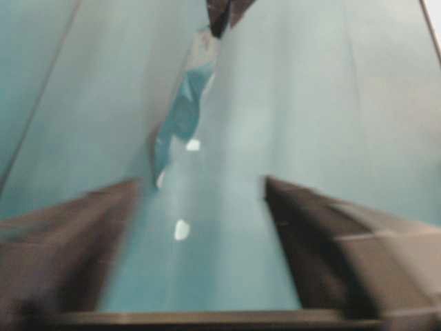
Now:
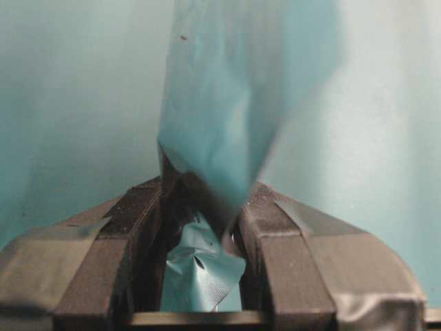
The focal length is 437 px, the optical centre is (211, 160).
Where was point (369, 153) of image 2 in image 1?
[255, 133]
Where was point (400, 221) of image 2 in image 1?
[265, 160]
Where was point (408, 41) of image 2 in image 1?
[280, 88]
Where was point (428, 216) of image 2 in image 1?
[278, 159]
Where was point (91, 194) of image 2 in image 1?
[132, 136]
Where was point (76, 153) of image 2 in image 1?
[126, 120]
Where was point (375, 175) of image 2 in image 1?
[256, 141]
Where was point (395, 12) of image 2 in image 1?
[275, 74]
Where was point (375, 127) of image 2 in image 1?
[258, 122]
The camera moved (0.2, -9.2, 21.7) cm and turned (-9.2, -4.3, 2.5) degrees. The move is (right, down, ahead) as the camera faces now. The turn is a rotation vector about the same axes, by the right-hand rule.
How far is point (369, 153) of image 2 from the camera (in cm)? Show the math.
In image 1: (255, 133)
Lens distortion: small
Without the rotation = (255, 133) rotated by (9.2, 4.3, -2.5) degrees = (287, 58)
Parallax in y = 58 - 153 = -95 px
Pixels from centre = 58 - 160 = -102 px
Depth = (focal length * move down - pixels from centre * move ahead) / parallax = (437 * (-9.2) - (-102) * 21.7) / (-95) = (-4020.4 - (-2213.4)) / (-95) = -1807 / (-95) = 19.0 cm
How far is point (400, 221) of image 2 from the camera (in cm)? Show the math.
In image 1: (265, 160)
Lens distortion: small
Without the rotation = (265, 160) rotated by (9.2, 4.3, -2.5) degrees = (298, 86)
Parallax in y = 86 - 221 = -135 px
Pixels from centre = 86 - 160 = -74 px
Depth = (focal length * move down - pixels from centre * move ahead) / parallax = (437 * (-9.2) - (-74) * 21.7) / (-135) = (-4020.4 - (-1605.8)) / (-135) = -2414.6 / (-135) = 17.9 cm
